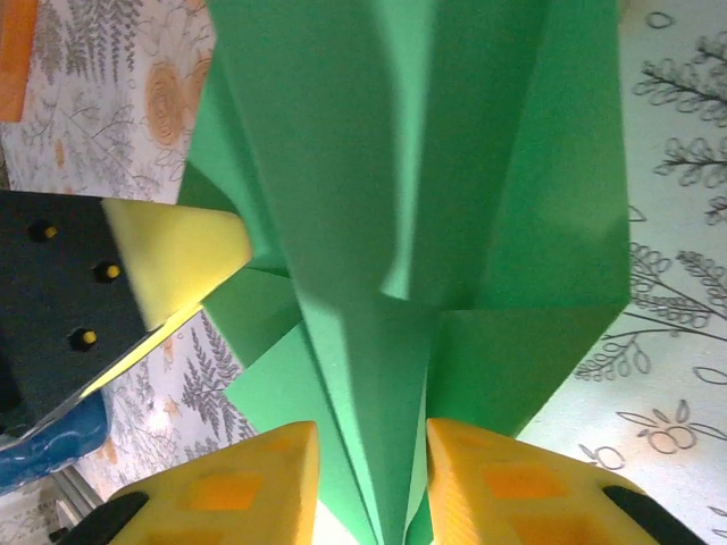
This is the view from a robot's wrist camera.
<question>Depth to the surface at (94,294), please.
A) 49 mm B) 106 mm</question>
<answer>B) 106 mm</answer>
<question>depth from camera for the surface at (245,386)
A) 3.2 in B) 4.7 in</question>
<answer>B) 4.7 in</answer>
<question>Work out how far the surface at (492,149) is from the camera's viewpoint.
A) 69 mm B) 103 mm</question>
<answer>B) 103 mm</answer>
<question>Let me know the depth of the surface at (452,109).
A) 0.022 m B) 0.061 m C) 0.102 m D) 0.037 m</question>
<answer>C) 0.102 m</answer>
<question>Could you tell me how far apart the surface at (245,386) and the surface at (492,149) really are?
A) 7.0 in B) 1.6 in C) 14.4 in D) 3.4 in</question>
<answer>D) 3.4 in</answer>
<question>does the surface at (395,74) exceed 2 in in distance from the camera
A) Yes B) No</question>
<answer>A) Yes</answer>
